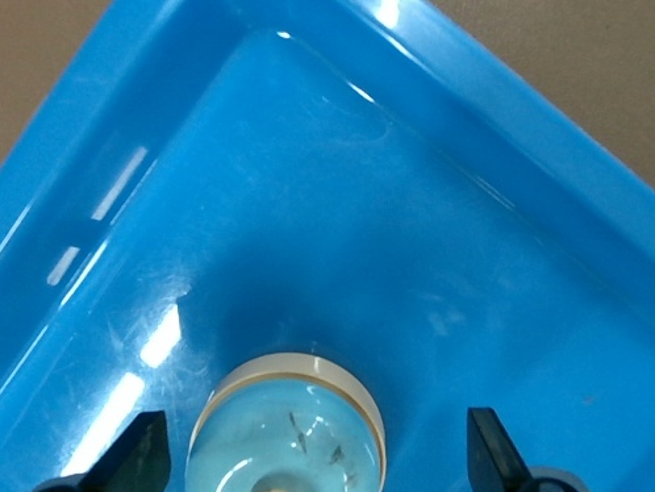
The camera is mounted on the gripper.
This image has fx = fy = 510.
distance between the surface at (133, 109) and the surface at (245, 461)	10 cm.
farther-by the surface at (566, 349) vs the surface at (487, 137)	3 cm.
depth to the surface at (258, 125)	16 cm.
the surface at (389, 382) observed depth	18 cm.
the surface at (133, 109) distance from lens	14 cm.
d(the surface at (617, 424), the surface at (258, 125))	16 cm.
